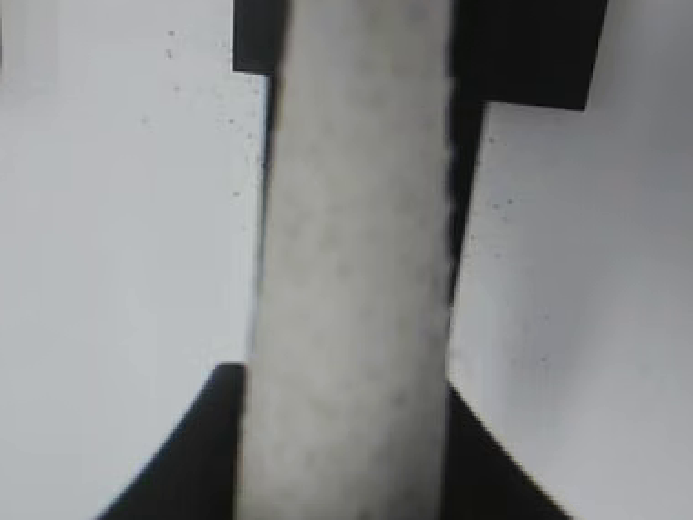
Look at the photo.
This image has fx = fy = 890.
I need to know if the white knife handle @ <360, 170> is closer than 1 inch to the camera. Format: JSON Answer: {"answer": false}
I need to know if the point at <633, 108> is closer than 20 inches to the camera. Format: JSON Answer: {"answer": true}
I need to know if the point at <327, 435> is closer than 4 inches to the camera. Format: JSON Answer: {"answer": true}
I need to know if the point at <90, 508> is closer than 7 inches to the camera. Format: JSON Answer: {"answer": false}
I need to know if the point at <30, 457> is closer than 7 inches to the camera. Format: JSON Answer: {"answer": false}
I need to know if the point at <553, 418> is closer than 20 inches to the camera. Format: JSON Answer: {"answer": true}
